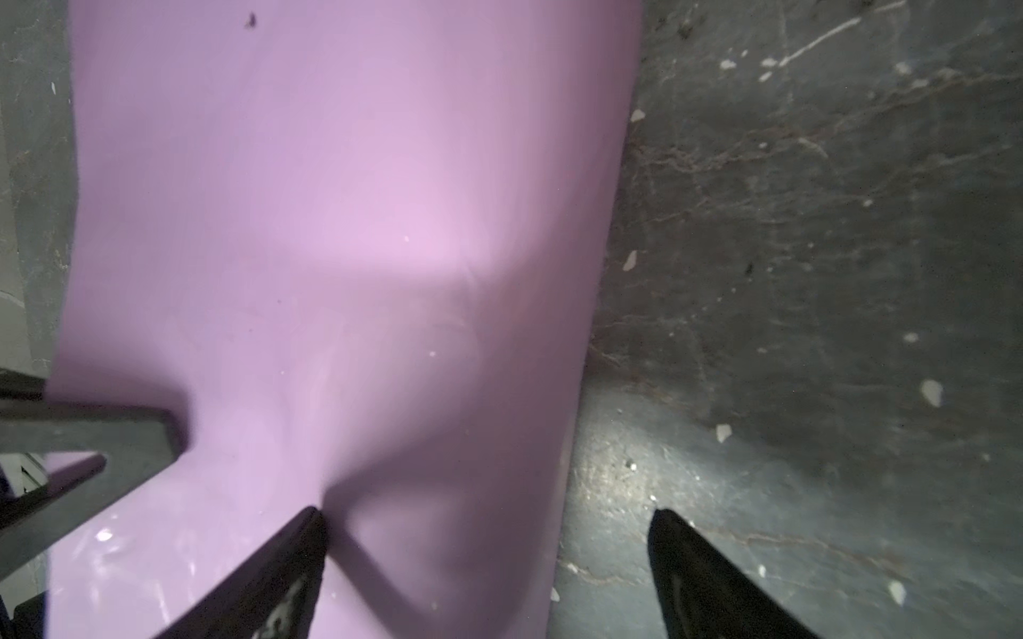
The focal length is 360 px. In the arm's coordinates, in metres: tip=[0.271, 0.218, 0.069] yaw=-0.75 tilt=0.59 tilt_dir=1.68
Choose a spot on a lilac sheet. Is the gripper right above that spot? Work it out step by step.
Lilac sheet: at (349, 169)
Where the gripper would land: (550, 438)
Gap right in the image ≈ -0.022 m
Gap up in the image ≈ 0.082 m
Image right, in the arm's axes = (cos(yaw), sin(yaw)) = (cos(-0.75), sin(-0.75)) = (0.732, -0.682)
Image up, in the arm's axes = (-sin(yaw), cos(yaw)) = (0.682, 0.732)
Move = gap right · image right + gap up · image up = -0.022 · (0.732, -0.682) + 0.082 · (0.682, 0.732) = (0.040, 0.075) m
New position = tip + move = (0.271, 0.218) + (0.040, 0.075) = (0.311, 0.293) m
Length of the move = √(0.040² + 0.075²) = 0.085 m
Lined up (within 0.02 m)? 0.085 ≥ 0.02, so no
